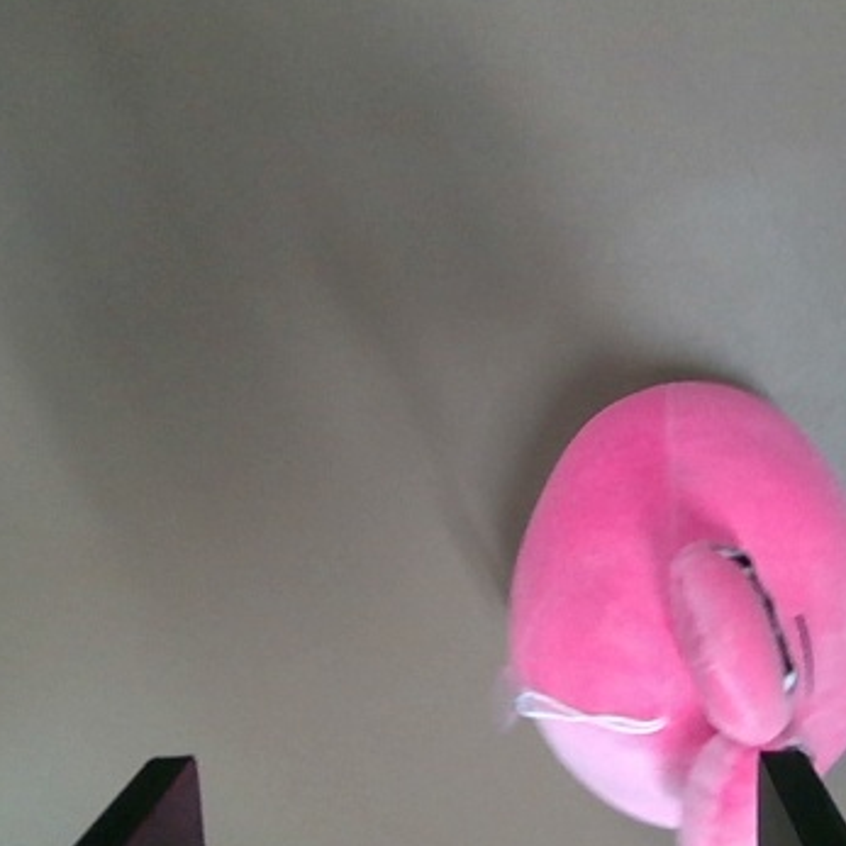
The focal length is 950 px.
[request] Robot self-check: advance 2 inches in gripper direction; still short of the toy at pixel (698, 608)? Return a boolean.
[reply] true
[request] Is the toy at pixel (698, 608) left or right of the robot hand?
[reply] right
